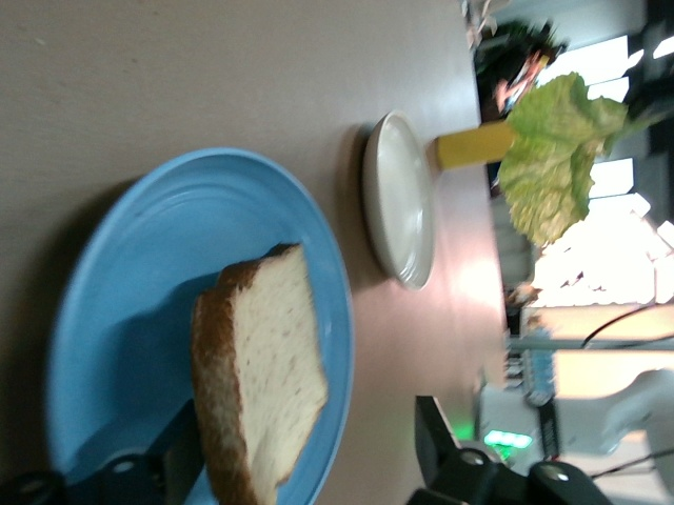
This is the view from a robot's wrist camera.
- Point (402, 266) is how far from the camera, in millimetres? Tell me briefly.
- Point (402, 266) sits 483 mm from the camera.
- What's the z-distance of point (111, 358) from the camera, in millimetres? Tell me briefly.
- Looking through the camera, point (111, 358) is about 150 mm away.
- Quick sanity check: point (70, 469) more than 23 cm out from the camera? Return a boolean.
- false
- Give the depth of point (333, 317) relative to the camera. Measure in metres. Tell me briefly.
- The camera sees point (333, 317) at a depth of 0.290 m.
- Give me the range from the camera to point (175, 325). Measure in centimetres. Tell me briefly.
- Looking through the camera, point (175, 325) is about 17.9 cm away.
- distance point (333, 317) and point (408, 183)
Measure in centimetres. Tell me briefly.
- The distance separating point (333, 317) and point (408, 183) is roughly 29.6 cm.
